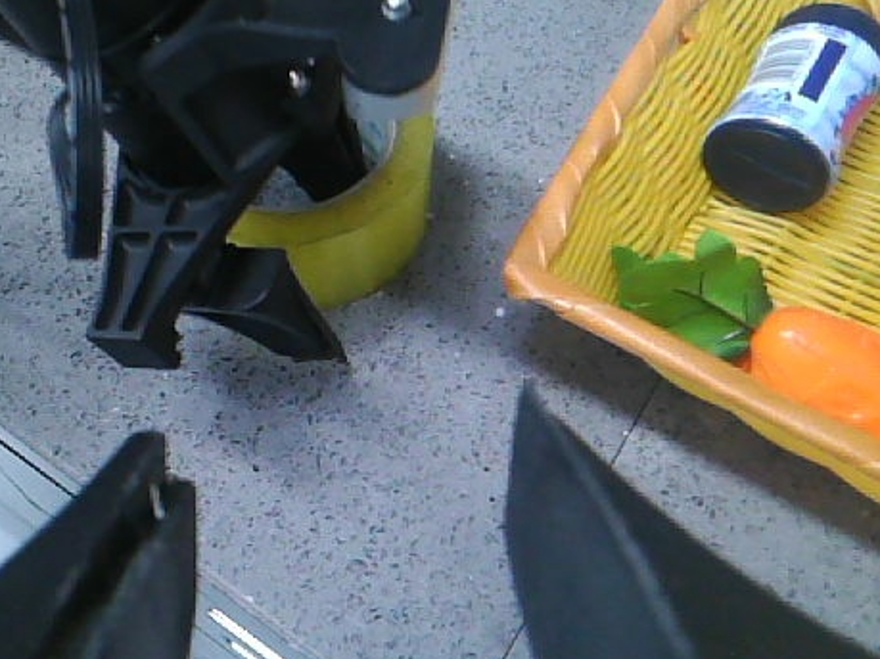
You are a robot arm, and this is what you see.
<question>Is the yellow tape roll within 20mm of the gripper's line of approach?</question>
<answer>no</answer>
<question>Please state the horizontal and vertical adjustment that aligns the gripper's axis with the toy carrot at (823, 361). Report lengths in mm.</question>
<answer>149mm right / 69mm down</answer>
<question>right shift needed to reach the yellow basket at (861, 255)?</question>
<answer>yes</answer>
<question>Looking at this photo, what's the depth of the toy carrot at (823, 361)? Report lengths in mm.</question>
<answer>294mm</answer>
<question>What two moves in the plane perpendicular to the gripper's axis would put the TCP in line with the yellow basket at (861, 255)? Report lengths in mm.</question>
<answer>198mm right / 63mm down</answer>
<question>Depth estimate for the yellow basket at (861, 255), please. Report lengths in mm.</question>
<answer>361mm</answer>
